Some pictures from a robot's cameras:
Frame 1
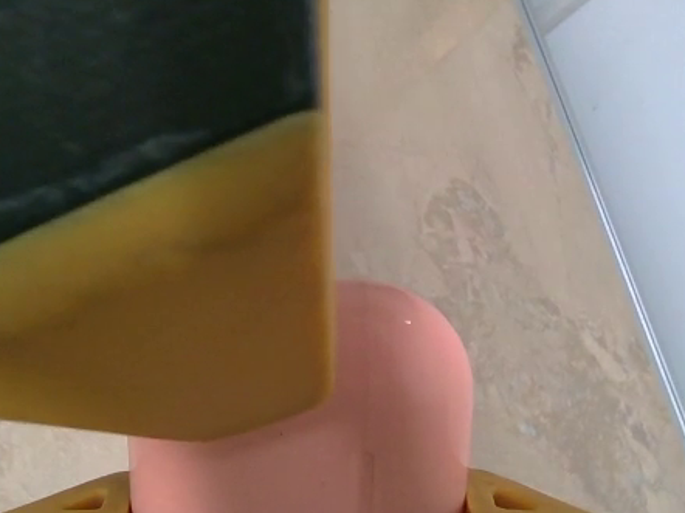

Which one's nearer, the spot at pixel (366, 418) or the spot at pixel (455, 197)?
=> Should be the spot at pixel (366, 418).
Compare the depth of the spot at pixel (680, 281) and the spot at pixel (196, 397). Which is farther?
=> My answer is the spot at pixel (680, 281).
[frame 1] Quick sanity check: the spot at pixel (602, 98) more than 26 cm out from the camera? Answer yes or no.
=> yes
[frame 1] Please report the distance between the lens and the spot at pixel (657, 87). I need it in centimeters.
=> Around 58.8 cm.
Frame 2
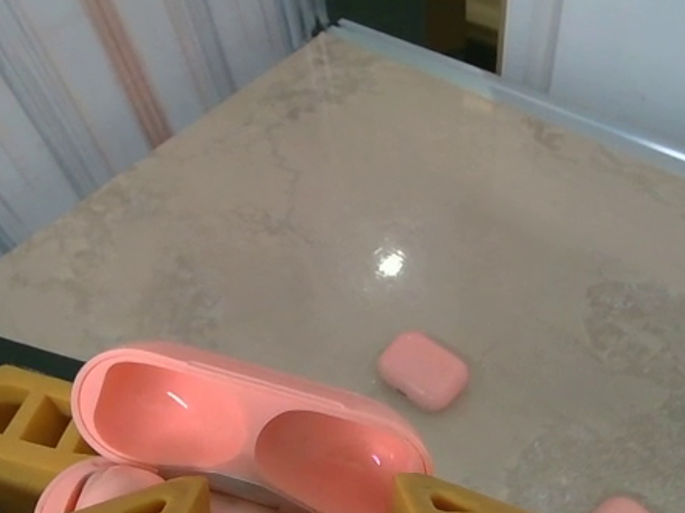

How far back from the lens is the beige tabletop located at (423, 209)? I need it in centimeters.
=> About 55.5 cm from the camera.
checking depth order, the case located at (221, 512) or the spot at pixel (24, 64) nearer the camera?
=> The case located at (221, 512) is nearer.
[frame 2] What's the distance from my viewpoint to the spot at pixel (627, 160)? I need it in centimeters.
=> Somewhere near 55.9 cm.
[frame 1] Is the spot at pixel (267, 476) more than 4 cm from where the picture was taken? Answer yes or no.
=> yes
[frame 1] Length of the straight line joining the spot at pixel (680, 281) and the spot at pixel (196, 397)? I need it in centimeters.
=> Roughly 60.5 cm.
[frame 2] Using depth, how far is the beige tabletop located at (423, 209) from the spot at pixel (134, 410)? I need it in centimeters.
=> I get 47.1 cm.
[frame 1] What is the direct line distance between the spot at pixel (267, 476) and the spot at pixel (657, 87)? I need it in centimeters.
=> Roughly 62.4 cm in a straight line.
